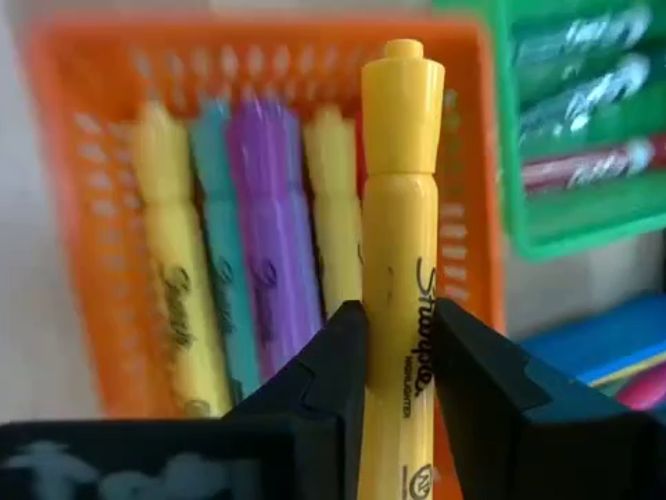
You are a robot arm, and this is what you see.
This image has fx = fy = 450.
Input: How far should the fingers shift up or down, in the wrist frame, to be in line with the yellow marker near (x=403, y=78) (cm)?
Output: Up: 5.5 centimetres.
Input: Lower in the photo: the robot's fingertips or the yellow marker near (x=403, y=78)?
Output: The robot's fingertips.
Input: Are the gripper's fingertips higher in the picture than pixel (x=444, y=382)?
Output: Yes.
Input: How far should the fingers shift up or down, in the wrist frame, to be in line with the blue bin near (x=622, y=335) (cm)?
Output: Down: 4.7 centimetres.
